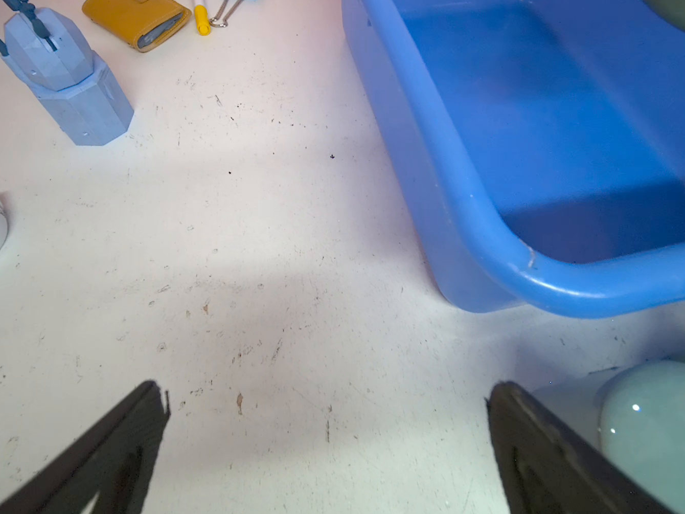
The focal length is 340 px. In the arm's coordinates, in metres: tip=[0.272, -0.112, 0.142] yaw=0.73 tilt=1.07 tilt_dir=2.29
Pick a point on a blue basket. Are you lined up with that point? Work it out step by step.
Blue basket: pixel (601, 149)
Spot straight below the gripper: (320, 432)
Error right in the picture ≈ 0.258 m
Error up in the picture ≈ 0.208 m
Picture right, in the arm's axes = (cos(yaw), sin(yaw)) = (cos(0.73), sin(0.73)) = (0.745, 0.667)
Picture up, in the arm's axes = (-sin(yaw), cos(yaw)) = (-0.667, 0.745)
Move = error right × picture right + error up × picture up = 0.258 × (0.745, 0.667) + 0.208 × (-0.667, 0.745) = (0.053, 0.327) m
Goal = tip + move = (0.272, -0.112) + (0.053, 0.327) = (0.325, 0.215) m
Length of the move = √(0.053² + 0.327²) = 0.331 m
Lined up (within 0.02 m)? 0.331 ≥ 0.02, so no
